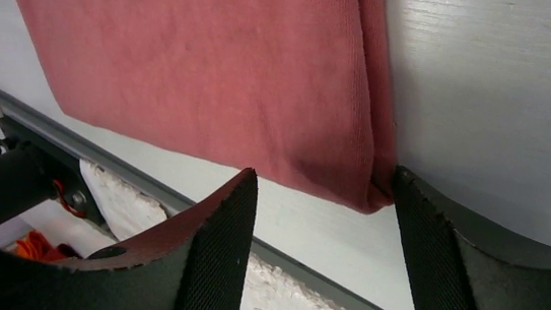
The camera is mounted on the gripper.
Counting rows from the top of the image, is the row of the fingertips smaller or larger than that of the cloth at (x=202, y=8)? The row number is larger for the fingertips.
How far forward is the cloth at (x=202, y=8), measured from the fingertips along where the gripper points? Only counting the approach direction, the cloth at (x=202, y=8) is forward of the fingertip plane by 5.6 centimeters.
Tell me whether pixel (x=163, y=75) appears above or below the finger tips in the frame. Pixel (x=163, y=75) appears above the finger tips in the frame.
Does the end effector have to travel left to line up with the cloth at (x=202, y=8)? yes
